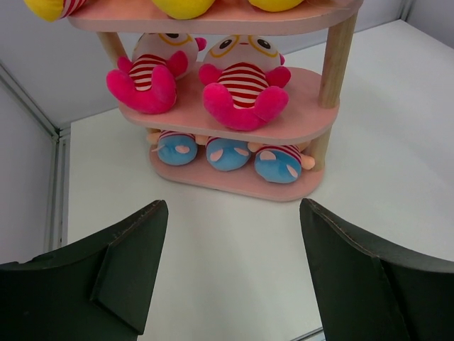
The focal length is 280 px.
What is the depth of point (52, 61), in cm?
69.2
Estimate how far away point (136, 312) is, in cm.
10.3
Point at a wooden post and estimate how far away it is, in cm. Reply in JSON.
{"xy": [336, 52], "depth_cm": 35.2}
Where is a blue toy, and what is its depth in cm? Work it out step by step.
Position in the image: (228, 154)
Edges: (206, 152), (249, 158)
Size in pixels = sqrt((249 - 206)**2 + (158 - 152)**2) = 43 px
Real size ~ 8.4 cm
Depth = focal length * real size / size in pixels = 280 * 8.4 / 43 = 54.7 cm
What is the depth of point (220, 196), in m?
0.581
